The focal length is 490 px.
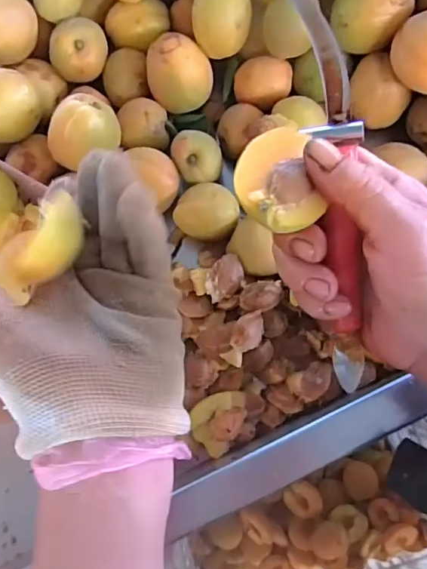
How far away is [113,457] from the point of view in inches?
7.91

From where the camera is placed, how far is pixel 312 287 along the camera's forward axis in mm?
239

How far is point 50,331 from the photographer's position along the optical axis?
0.22 m

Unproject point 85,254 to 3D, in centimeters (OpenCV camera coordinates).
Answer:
(-6.8, -1.5, 26.0)

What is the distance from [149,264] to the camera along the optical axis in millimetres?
243

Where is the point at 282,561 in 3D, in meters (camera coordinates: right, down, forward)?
(0.094, 0.380, 0.648)

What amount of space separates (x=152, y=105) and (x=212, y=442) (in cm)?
24.6

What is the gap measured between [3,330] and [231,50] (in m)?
0.26

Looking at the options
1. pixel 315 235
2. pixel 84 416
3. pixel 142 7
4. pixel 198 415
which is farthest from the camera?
pixel 142 7

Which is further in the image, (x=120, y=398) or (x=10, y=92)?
(x=10, y=92)

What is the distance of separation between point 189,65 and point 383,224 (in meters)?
0.21

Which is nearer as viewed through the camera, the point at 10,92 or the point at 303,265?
the point at 303,265

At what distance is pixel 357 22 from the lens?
1.096 feet

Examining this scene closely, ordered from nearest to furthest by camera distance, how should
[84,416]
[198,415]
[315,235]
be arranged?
[84,416], [315,235], [198,415]

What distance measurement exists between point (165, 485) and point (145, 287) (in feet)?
0.31

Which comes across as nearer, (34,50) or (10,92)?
(10,92)

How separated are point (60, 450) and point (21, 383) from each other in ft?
0.11

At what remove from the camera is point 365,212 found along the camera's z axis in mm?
215

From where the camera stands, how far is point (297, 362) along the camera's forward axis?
344 millimetres

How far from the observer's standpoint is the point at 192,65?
0.36 m

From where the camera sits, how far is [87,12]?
0.39 meters

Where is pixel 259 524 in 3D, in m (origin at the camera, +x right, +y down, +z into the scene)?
(0.061, 0.320, 0.635)

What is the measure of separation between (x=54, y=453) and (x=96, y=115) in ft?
0.75
